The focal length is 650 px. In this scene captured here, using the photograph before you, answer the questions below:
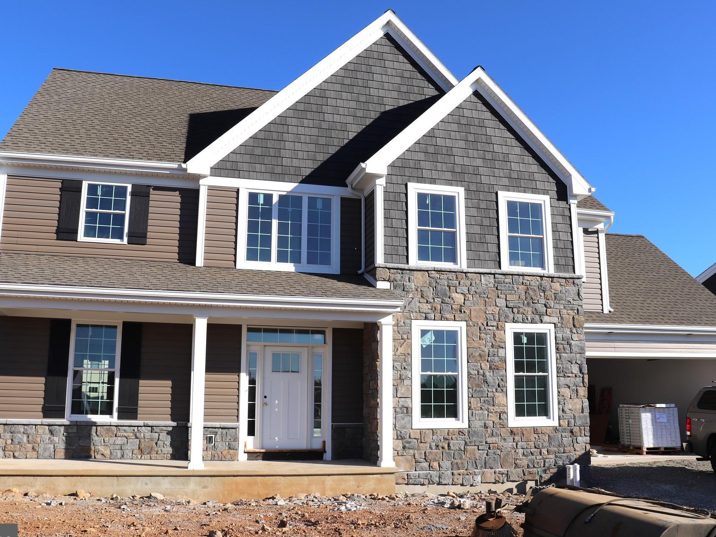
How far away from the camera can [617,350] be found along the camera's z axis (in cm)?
1548

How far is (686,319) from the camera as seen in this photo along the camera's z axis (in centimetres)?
1618

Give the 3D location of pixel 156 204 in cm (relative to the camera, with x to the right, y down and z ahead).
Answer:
(-407, -131, 1318)

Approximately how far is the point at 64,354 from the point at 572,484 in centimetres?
992

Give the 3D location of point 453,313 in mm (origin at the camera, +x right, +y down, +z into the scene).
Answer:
(1845, 867, 12636)

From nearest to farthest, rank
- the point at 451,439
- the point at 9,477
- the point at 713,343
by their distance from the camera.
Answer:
1. the point at 9,477
2. the point at 451,439
3. the point at 713,343

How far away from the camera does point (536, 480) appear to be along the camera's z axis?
1254 cm

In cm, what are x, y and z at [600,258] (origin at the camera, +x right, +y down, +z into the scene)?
(610, -26, 1642)

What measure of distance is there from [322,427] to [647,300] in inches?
371

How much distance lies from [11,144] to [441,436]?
10.0m

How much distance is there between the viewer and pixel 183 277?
11.9 m

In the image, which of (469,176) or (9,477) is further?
(469,176)

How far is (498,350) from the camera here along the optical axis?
1278cm

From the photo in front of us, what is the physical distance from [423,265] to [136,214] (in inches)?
228

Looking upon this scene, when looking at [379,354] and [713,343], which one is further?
[713,343]

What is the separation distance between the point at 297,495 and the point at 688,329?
34.6 ft

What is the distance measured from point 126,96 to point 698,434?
14979mm

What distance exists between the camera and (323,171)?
45.3ft

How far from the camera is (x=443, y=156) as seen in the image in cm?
1322

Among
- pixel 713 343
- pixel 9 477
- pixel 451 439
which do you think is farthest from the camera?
pixel 713 343

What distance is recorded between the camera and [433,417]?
483 inches

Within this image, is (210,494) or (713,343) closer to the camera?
(210,494)

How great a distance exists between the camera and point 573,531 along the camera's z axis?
7.05 m
